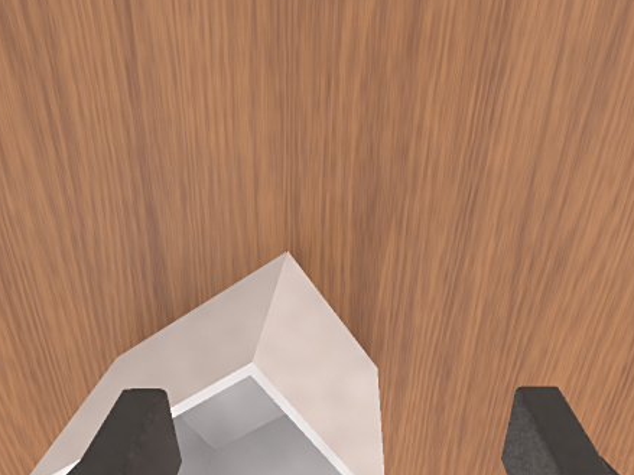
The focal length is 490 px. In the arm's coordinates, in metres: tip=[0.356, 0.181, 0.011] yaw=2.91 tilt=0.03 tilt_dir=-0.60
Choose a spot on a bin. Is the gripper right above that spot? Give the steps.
Bin: at (241, 435)
Where the gripper would land: (348, 237)
Error right in the image: about -0.052 m
Error up in the image: about -0.103 m
Image right, in the arm's axes = (cos(yaw), sin(yaw)) = (cos(2.91), sin(2.91)) = (-0.973, 0.230)
Image up, in the arm's axes = (-sin(yaw), cos(yaw)) = (-0.230, -0.973)
Move = error right * image right + error up * image up = -0.052 * (-0.973, 0.230) + (-0.103) * (-0.230, -0.973) = (0.074, 0.088) m
Goal = tip + move = (0.356, 0.181) + (0.074, 0.088) = (0.430, 0.269) m
Distance to move = sqrt(0.074^2 + 0.088^2) = 0.115 m
Lined up (within 0.02 m)? 0.115 >= 0.02, so no
